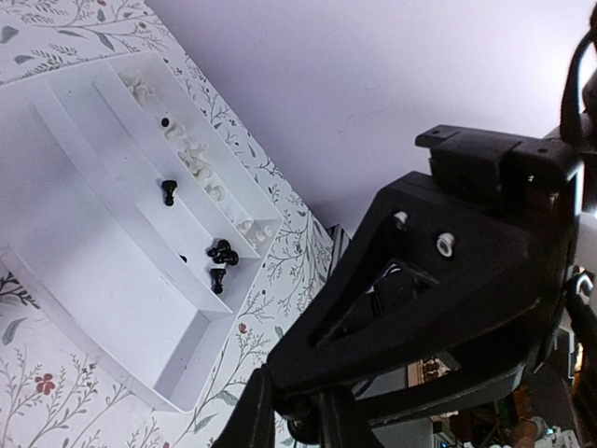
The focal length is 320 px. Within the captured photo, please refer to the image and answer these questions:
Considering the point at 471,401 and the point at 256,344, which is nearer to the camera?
the point at 471,401

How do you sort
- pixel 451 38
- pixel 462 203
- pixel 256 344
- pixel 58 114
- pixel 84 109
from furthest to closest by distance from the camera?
pixel 451 38 > pixel 256 344 > pixel 84 109 > pixel 58 114 > pixel 462 203

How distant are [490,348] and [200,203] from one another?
0.915 feet

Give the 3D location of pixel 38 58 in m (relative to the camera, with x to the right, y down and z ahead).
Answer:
(-0.249, -0.156, 0.210)

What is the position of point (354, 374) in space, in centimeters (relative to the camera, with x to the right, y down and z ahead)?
(1.5, 4.0, 7.6)

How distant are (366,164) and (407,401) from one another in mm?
486

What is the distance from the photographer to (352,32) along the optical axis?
42.4cm

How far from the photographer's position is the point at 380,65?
44.4 centimetres

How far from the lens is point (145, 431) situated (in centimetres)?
17.6

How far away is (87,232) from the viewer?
209 mm

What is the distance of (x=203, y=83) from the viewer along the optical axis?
445 mm

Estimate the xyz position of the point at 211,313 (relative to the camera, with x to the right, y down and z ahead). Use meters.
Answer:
(-0.075, 0.083, 0.268)

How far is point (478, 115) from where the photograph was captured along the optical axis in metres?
0.45

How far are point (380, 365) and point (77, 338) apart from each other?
18.5cm

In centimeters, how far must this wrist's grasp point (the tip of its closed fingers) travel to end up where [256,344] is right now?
23.7

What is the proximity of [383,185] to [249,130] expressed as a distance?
259 millimetres

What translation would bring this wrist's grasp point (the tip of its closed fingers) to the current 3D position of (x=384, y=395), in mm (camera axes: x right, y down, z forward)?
(30, 9, 2)

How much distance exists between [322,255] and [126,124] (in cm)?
35.7

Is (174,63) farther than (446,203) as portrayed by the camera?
Yes

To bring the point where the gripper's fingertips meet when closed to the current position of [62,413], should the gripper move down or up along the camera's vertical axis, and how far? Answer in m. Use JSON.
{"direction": "down", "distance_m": 0.070}

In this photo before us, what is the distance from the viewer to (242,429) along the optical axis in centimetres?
6.0

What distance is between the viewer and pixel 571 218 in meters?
0.07

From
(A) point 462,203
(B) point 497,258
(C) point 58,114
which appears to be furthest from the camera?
(C) point 58,114

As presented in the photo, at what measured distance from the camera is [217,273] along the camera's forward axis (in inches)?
11.78

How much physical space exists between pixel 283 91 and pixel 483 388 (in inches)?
19.22

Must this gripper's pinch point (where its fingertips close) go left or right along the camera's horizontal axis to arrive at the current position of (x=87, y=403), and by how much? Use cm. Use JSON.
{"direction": "left", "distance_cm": 13.8}

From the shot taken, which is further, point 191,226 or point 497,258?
point 191,226
